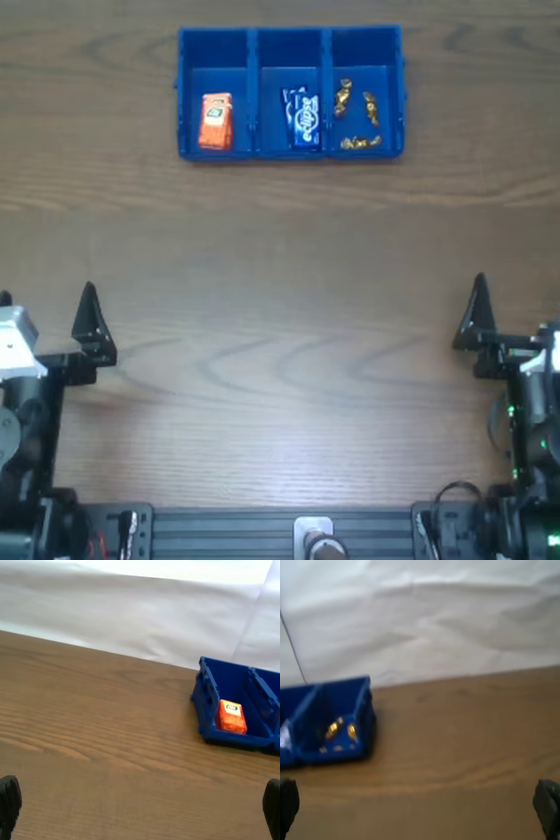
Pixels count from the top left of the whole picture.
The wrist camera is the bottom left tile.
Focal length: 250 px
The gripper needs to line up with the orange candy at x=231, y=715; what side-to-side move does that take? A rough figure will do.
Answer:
Compared with the fingertips, the orange candy at x=231, y=715 sits off to the side by 127 mm right.
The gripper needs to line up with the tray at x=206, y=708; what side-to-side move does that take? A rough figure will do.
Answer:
Compared with the fingertips, the tray at x=206, y=708 sits off to the side by 91 mm right.
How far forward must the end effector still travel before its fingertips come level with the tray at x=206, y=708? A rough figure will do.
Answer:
Only counting the approach direction, the tray at x=206, y=708 is forward of the fingertip plane by 285 mm.
